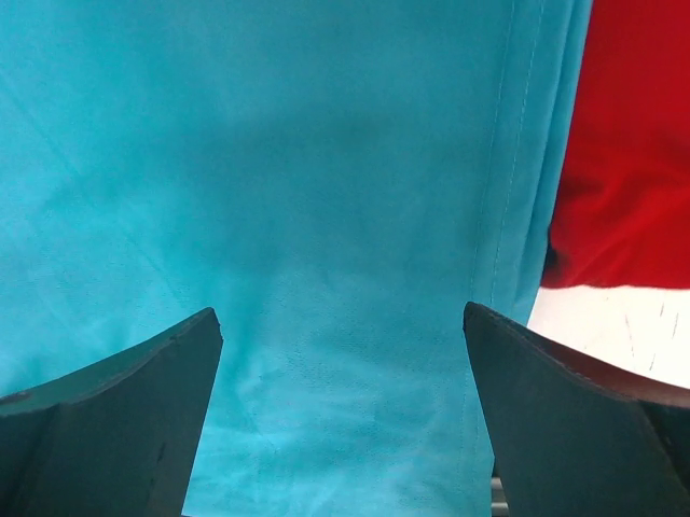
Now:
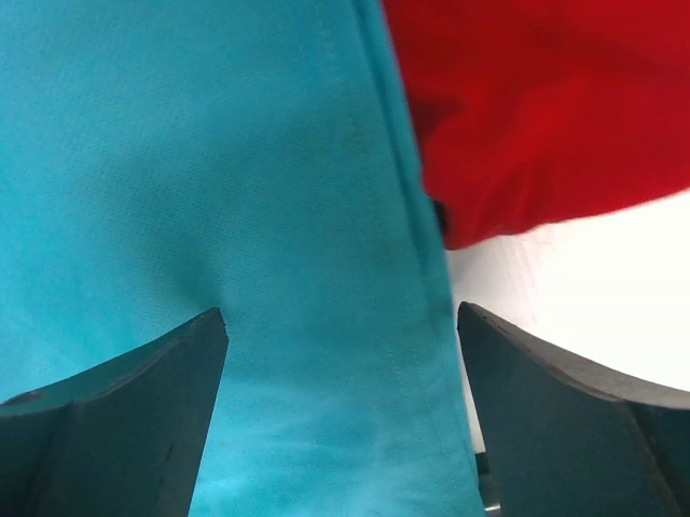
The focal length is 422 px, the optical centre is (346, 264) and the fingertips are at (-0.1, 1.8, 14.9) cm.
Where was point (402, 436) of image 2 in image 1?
[448, 428]
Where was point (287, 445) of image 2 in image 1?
[345, 415]
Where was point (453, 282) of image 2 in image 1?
[535, 314]
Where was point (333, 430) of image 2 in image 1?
[394, 410]
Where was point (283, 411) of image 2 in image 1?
[355, 387]
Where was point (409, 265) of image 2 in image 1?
[509, 292]
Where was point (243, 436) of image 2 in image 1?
[307, 400]
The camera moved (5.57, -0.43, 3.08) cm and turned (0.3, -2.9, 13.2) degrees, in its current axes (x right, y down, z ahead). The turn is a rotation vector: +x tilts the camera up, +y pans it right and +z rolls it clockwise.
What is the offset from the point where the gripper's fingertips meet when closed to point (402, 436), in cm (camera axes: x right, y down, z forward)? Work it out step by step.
In image 1: (448, 428)
Lens distortion: small
With the camera's turn undone = (448, 428) rotated by (-0.3, 2.9, -13.2) degrees = (507, 403)
Shift in x = 507 - 402 = 105 px
Pixels from centre = 507 - 346 = 161 px
Depth = (focal length * move right - pixels from centre * move ahead) / shift = (422 * 5.57 - 161 * 3.08) / 105 = (2350.54 - 495.88) / 105 = 1854.66 / 105 = 17.7 cm
Right of the camera = (x - centre x) * depth / focal length = (402 - 346) * 17.7 / 422 = 2.3 cm
Down from the camera = (y - centre y) * depth / focal length = (436 - 264) * 17.7 / 422 = 7.2 cm
From the fingertips = (right, down, depth) - fingertips = (2.3, 7.2, 17.7) - (-0.1, 1.8, 14.9) = (2.4, 5.4, 2.8) cm
Between the fingers? no
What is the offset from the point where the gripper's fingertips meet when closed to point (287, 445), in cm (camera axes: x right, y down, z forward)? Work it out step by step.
In image 1: (345, 415)
Lens distortion: small
With the camera's turn undone = (345, 415) rotated by (-0.3, 2.9, -13.2) degrees = (401, 412)
Shift in x = 401 - 287 = 114 px
Pixels from centre = 401 - 346 = 55 px
Depth = (focal length * move right - pixels from centre * move ahead) / shift = (422 * 5.57 - 55 * 3.08) / 114 = (2350.54 - 169.4) / 114 = 2181.14 / 114 = 19.1 cm
Right of the camera = (x - centre x) * depth / focal length = (287 - 346) * 19.1 / 422 = -2.7 cm
Down from the camera = (y - centre y) * depth / focal length = (445 - 264) * 19.1 / 422 = 8.2 cm
From the fingertips = (right, down, depth) - fingertips = (-2.7, 8.2, 19.1) - (-0.1, 1.8, 14.9) = (-2.6, 6.4, 4.2) cm
Between the fingers? no
